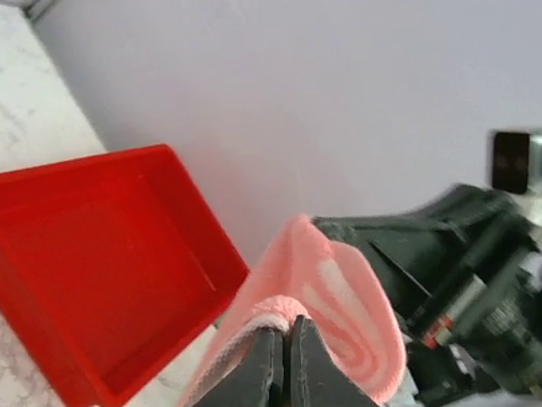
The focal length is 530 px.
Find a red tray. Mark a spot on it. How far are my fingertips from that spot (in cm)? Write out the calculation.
Where the fingertips would meet: pixel (286, 330), depth: about 14.9 cm
Red tray: pixel (105, 259), depth: about 76.3 cm
Forward = object depth - fingertip depth = 76.3 - 14.9 = 61.4 cm
Right of the fingertips: about -27.2 cm
Down from the fingertips: about -2.7 cm
Distance = sqrt(forward^2 + right^2 + down^2) = sqrt(61.4^2 + (-27.2)^2 + (-2.7)^2) = 67.2 cm
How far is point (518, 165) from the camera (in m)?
0.34
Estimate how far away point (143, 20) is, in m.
0.88
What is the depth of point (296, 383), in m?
0.10
